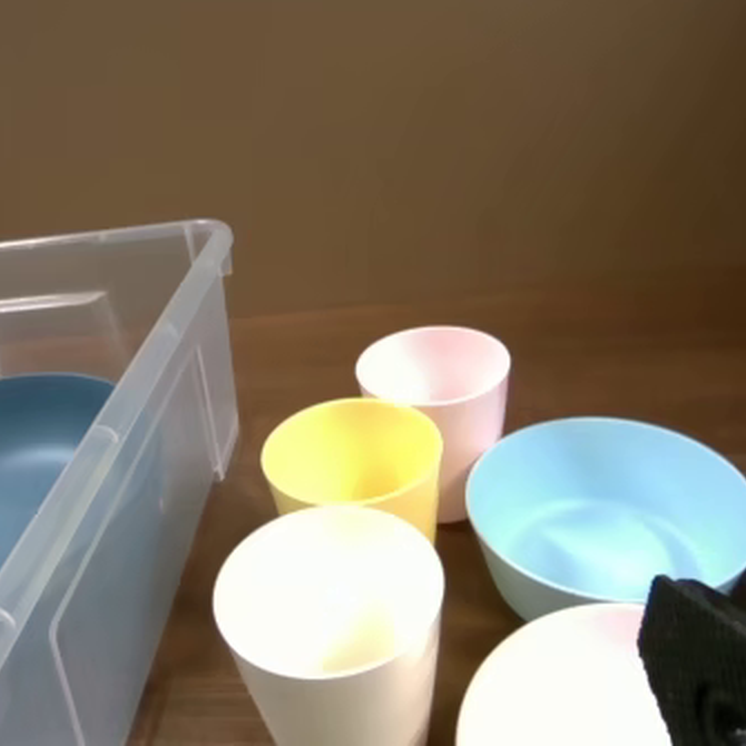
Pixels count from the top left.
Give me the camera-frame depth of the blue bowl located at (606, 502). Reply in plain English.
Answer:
Roughly 36.3cm from the viewpoint.
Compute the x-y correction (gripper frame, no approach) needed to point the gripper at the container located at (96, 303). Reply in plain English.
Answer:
The gripper should go 14.3cm left and 9.8cm down.
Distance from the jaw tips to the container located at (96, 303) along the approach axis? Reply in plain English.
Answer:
35.7cm from the fingertips.
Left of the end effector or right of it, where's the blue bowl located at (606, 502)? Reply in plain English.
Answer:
The answer is right.
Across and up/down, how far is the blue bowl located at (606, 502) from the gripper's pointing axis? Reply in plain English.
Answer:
Move the gripper 14.5cm right and 15.3cm down.
